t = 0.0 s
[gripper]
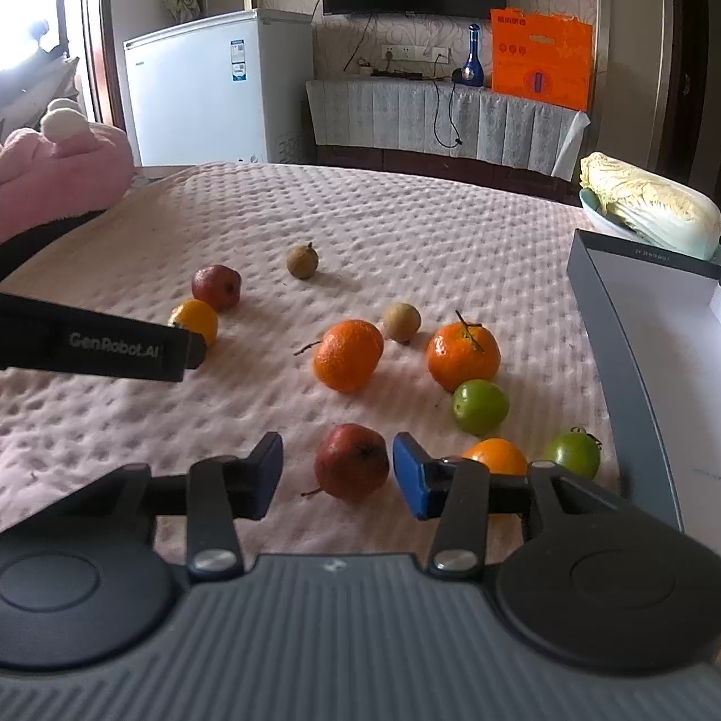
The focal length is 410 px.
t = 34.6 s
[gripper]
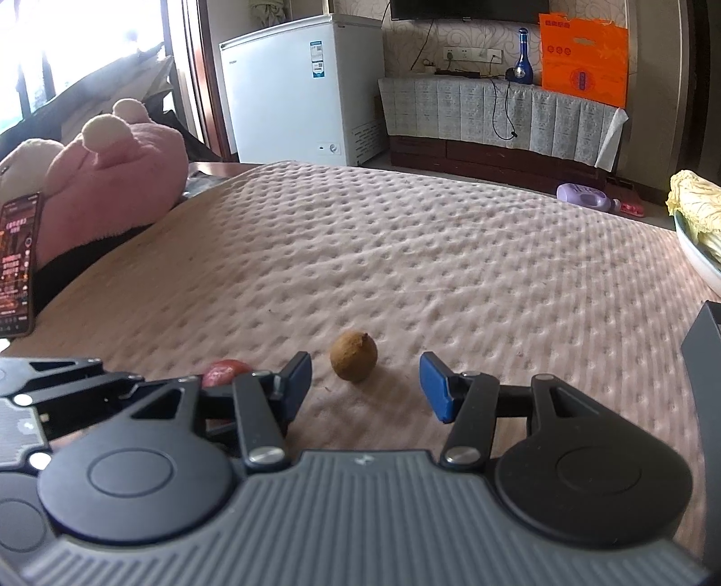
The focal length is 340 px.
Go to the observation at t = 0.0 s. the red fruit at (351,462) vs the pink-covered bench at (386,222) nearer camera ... The red fruit.
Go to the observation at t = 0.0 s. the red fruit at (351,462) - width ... 1.2 in.
